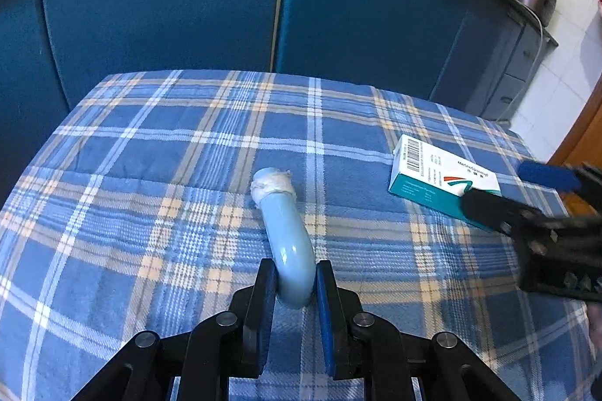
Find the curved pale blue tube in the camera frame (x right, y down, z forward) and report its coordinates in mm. (-6, 15, 116)
